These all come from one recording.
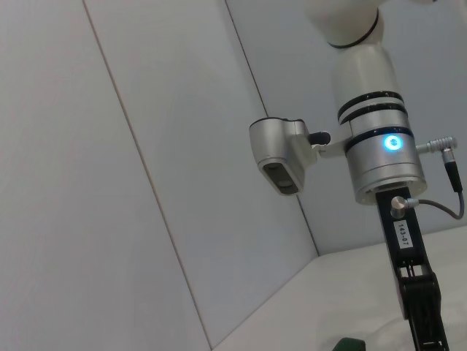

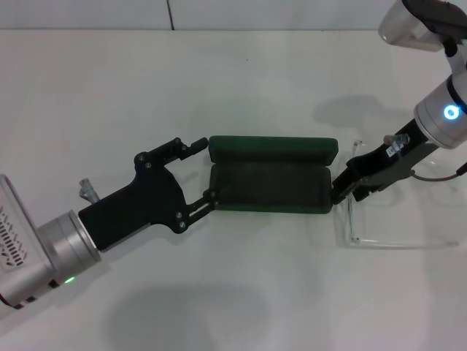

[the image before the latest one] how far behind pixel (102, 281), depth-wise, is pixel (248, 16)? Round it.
Approx. 13 in

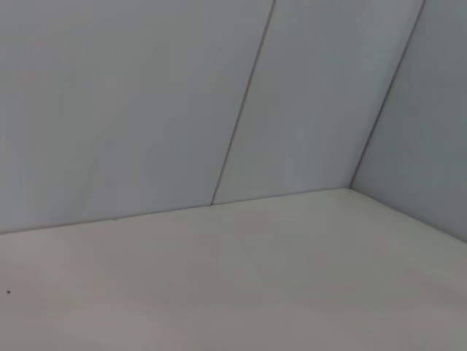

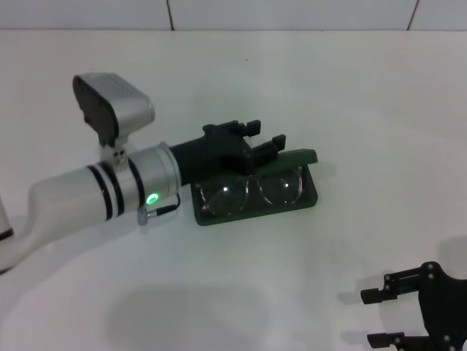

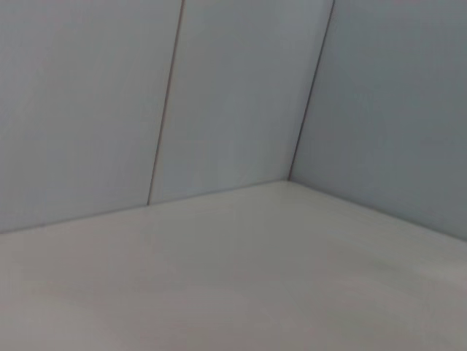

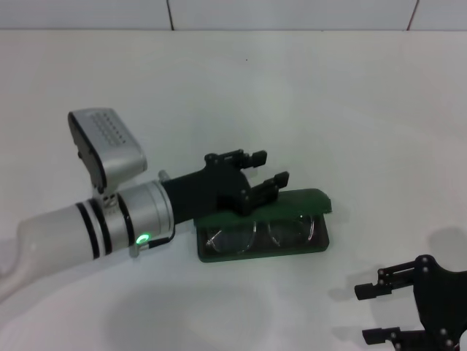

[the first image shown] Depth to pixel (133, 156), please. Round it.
Approx. 23 in

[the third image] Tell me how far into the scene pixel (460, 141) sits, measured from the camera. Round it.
Approx. 27 in

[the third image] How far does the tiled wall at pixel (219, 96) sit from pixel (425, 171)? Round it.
Approx. 17 in

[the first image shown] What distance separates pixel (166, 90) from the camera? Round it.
Approx. 26 in

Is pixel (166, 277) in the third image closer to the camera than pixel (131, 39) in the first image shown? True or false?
True

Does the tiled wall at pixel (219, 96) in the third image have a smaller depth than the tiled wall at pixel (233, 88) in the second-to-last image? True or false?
True

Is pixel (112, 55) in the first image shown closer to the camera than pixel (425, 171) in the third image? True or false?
True

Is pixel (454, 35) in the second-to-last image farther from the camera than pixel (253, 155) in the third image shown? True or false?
True

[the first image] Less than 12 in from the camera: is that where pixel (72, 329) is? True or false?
False

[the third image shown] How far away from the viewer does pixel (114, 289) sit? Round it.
Approx. 12 in

